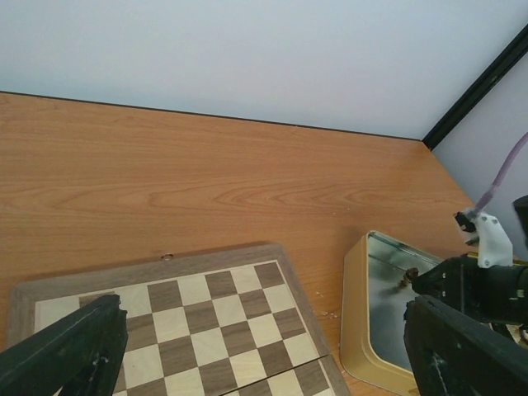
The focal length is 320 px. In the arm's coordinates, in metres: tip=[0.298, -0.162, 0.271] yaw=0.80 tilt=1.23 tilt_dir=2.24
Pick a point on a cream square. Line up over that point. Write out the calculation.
Cream square: pixel (142, 363)
Going straight down, the gripper lands: below the image
Error right in the image: about -0.028 m
Error up in the image: about 0.051 m
Image right, in the arm's axes = (cos(yaw), sin(yaw)) = (cos(0.80), sin(0.80)) = (0.697, 0.717)
Image up, in the arm's axes = (-sin(yaw), cos(yaw)) = (-0.717, 0.697)
Move = error right * image right + error up * image up = -0.028 * (0.697, 0.717) + 0.051 * (-0.717, 0.697) = (-0.056, 0.015) m
Target = tip + move = (0.298, -0.162) + (-0.056, 0.015) = (0.242, -0.147) m
Distance to move = sqrt((-0.056)^2 + 0.015^2) = 0.058 m
Already lined up (within 0.02 m)? 0.058 >= 0.02, so no
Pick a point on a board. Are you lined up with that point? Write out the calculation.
Board: pixel (223, 323)
Going straight down, the gripper lands: below the image
Error right in the image: about 0.040 m
Error up in the image: about 0.098 m
Image right, in the arm's axes = (cos(yaw), sin(yaw)) = (cos(0.80), sin(0.80)) = (0.697, 0.717)
Image up, in the arm's axes = (-sin(yaw), cos(yaw)) = (-0.717, 0.697)
Move = error right * image right + error up * image up = 0.040 * (0.697, 0.717) + 0.098 * (-0.717, 0.697) = (-0.042, 0.097) m
Target = tip + move = (0.298, -0.162) + (-0.042, 0.097) = (0.256, -0.065) m
Distance to move = sqrt((-0.042)^2 + 0.097^2) = 0.106 m
Lined up (within 0.02 m)? 0.106 >= 0.02, so no
